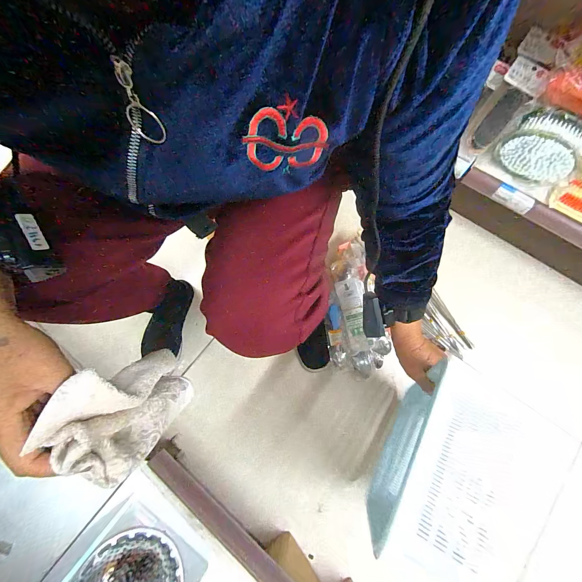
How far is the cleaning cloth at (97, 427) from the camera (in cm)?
29.2
